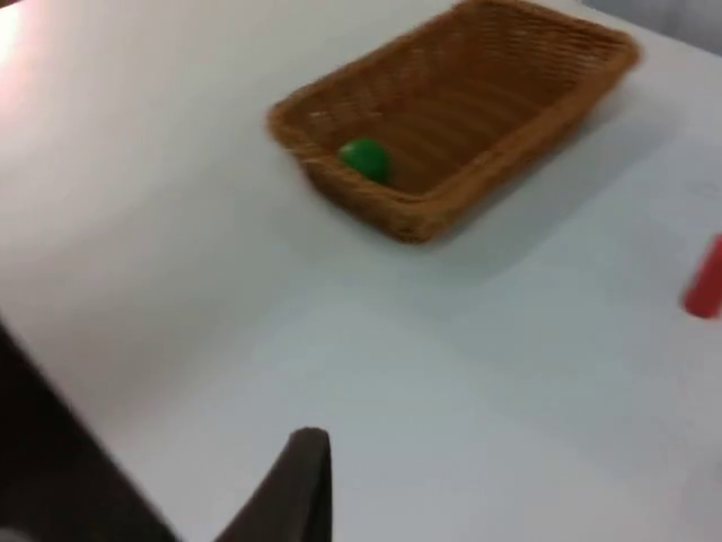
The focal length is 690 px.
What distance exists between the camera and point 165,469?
428 mm

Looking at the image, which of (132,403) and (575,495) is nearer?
(575,495)

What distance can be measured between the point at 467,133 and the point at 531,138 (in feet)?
0.31

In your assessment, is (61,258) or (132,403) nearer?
(132,403)

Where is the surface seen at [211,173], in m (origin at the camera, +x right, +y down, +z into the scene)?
(-0.133, -0.105, 0.618)

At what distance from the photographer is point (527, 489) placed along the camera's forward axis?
1.331ft

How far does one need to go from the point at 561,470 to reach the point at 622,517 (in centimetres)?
4.1

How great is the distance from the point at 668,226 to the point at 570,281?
10.2 cm

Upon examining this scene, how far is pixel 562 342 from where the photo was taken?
47.5cm

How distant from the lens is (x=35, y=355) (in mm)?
492

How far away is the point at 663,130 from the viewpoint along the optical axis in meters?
0.62

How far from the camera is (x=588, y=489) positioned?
40.4cm

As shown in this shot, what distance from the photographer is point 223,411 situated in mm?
452

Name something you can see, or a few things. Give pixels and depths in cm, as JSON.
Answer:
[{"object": "basket", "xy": [451, 203], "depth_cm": 50.0}, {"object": "green ball", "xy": [363, 158], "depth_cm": 54.8}, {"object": "red cylinder", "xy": [705, 281], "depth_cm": 46.8}]

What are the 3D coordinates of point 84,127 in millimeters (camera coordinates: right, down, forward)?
(-268, -159, 676)

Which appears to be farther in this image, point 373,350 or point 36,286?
point 36,286

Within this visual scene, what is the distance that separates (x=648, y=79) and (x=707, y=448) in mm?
403

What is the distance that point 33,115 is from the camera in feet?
2.28
